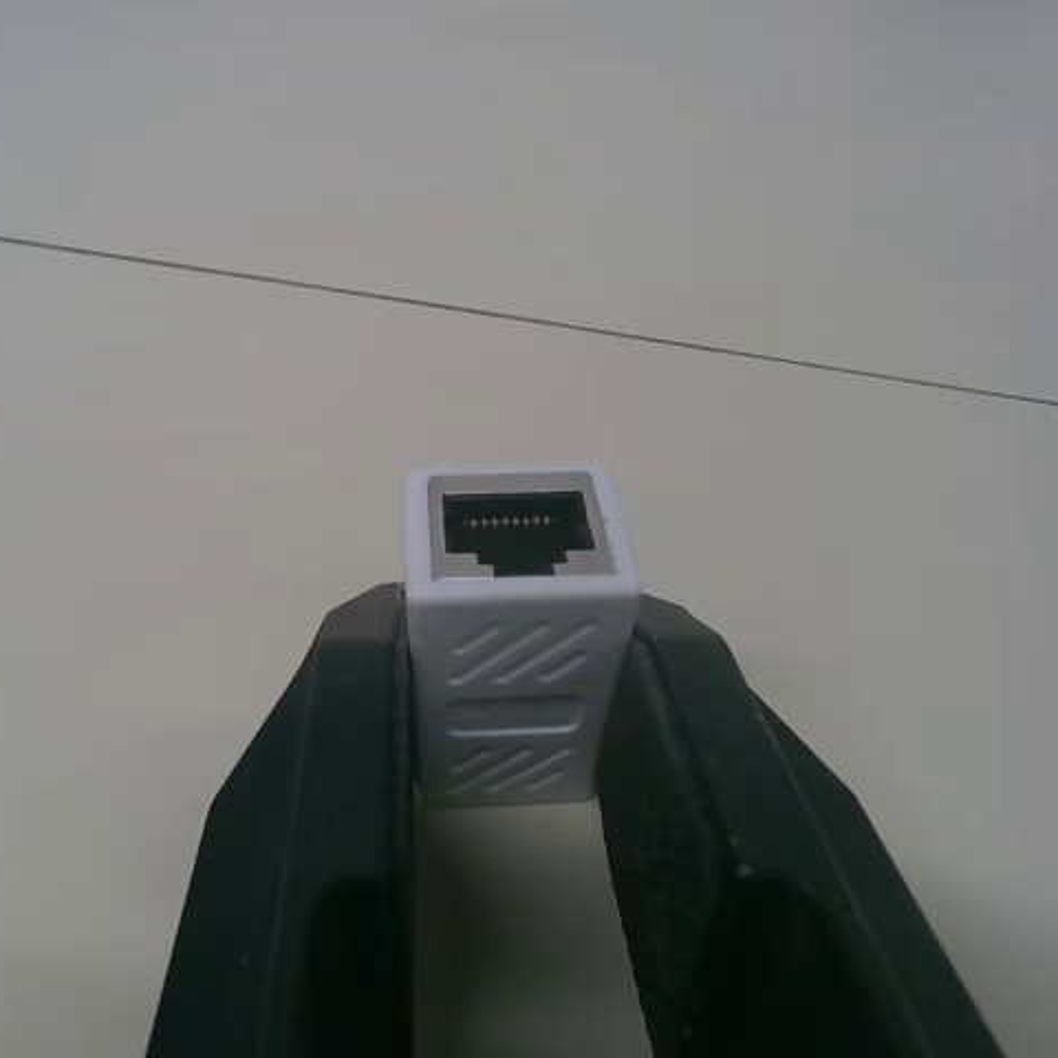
**Question:** Verify: width of the white coupler > 0.009 meters? (Y/N)
**Answer:** Y.

**Question:** what depth is the white coupler at
**Answer:** Around 0.078 meters.

